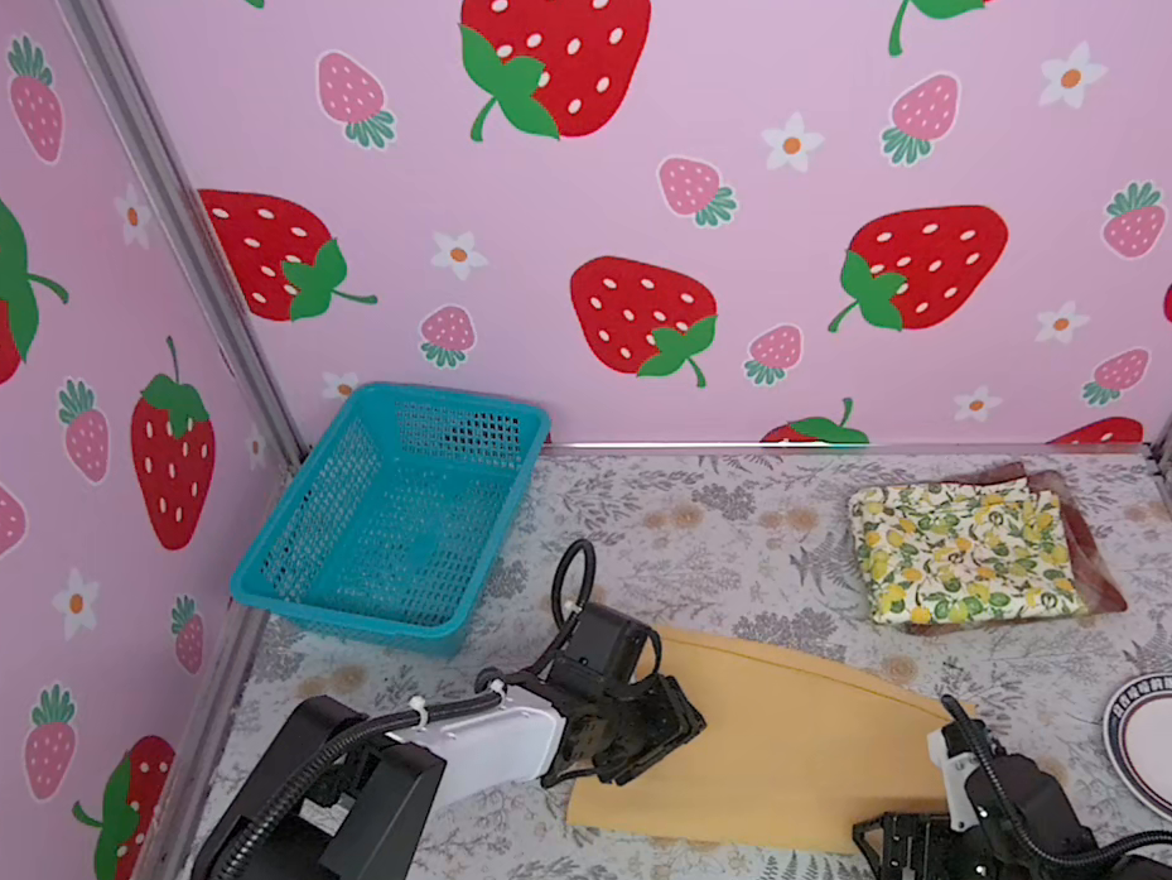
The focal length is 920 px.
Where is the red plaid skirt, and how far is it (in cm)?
(1098, 590), 107.6 cm
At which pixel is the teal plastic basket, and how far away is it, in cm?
(392, 530), 115.8 cm
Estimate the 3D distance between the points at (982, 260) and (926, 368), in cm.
16.2
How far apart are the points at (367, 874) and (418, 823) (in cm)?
3.8
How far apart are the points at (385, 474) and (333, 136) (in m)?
0.421
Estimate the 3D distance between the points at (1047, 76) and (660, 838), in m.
0.840
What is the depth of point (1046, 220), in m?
1.038
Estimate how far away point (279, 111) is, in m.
0.931
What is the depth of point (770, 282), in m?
1.089
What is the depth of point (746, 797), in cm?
90.7
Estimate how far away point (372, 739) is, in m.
0.529
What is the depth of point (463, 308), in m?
1.118
